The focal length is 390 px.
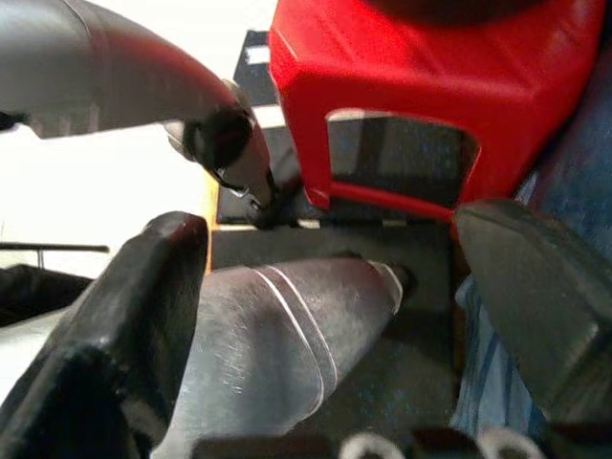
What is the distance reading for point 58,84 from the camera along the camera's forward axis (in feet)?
0.803

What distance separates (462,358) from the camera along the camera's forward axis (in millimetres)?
630

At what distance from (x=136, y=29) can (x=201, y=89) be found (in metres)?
0.085

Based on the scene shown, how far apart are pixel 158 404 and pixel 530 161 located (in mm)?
420

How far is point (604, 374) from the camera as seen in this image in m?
0.061

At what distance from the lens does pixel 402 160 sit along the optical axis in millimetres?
707

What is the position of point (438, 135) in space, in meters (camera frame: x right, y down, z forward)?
(0.247, -0.162, 0.703)

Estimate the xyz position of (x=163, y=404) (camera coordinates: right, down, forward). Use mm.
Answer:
(-25, 32, 67)

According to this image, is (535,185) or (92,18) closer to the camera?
(92,18)

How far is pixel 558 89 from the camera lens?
31.8 cm

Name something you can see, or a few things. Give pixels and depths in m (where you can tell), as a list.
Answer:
- stool [430, 67]: 0.323 m
- silver limb [269, 335]

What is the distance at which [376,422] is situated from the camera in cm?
64.7

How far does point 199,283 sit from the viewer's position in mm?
94

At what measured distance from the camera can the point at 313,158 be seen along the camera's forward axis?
0.509 metres

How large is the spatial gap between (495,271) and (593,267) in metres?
0.024

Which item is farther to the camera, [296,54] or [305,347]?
[296,54]

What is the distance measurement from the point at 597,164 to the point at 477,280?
0.852 feet

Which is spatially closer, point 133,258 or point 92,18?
point 133,258
